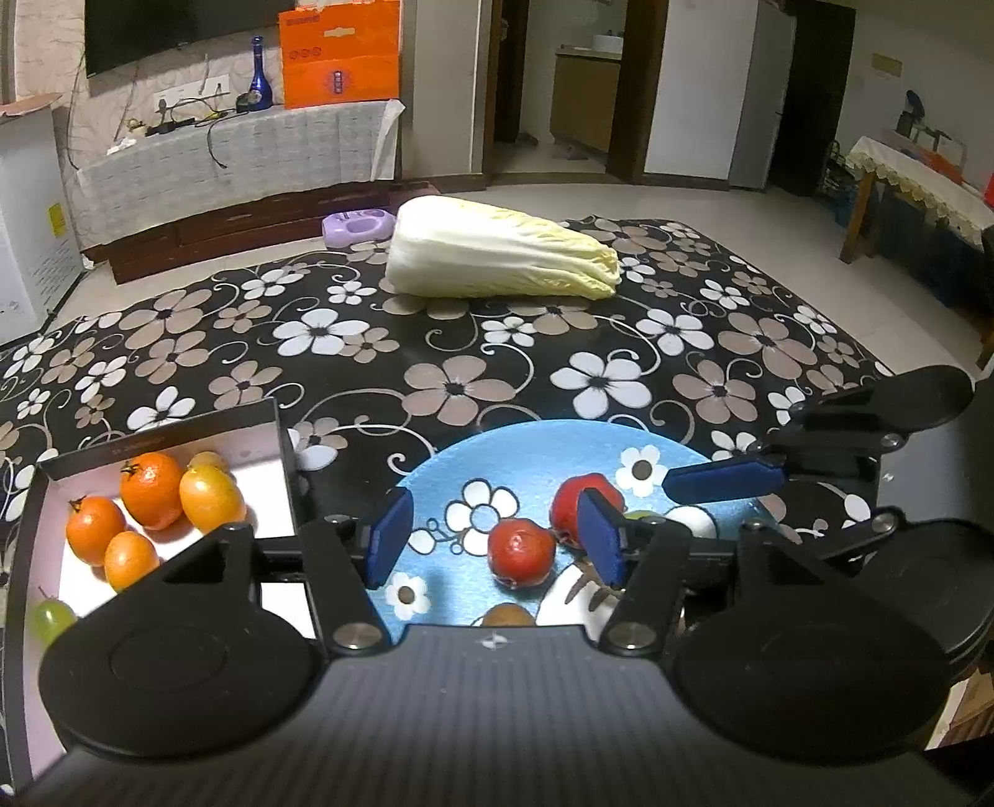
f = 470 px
Please tell me the depth of the black box as seen from the camera. Answer in centimeters.
Roughly 20.5 centimeters
When you look at this photo, can you tell me which of the two, the red fruit seen at (522, 552) or the napa cabbage, is positioned farther away from the camera that took it?
The napa cabbage
closest to cam between the small brown fruit seen at (505, 613) and the blue flowered plate?
The small brown fruit
Would the red fruit seen at (522, 552) go between two walls 6.8 centimeters apart?
Yes
